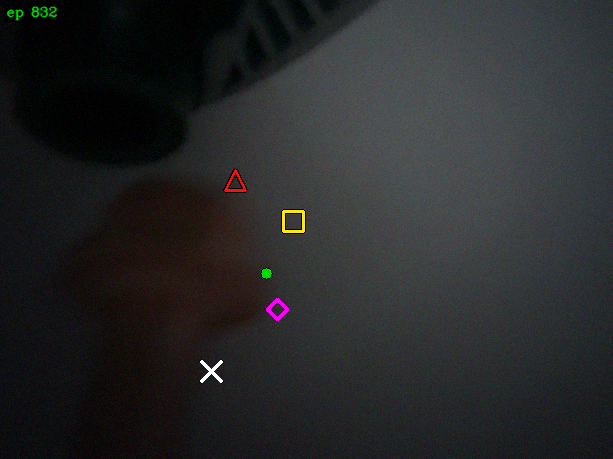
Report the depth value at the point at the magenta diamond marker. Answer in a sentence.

The distance from the camera to the point at the magenta diamond marker is 146mm.

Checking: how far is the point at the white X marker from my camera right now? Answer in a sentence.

The estimated depth of the point at the white X marker from the camera is 158mm.

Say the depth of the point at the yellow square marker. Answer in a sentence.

The point at the yellow square marker appears at a camera distance of 132mm.

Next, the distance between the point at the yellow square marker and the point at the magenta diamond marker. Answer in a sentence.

The straight-line distance between the point at the yellow square marker and the point at the magenta diamond marker is 33mm.

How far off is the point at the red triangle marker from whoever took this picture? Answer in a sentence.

The distance between the lens and the point at the red triangle marker is 127mm.

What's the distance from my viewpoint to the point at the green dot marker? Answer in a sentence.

From the lens, the point at the green dot marker is about 140mm away.

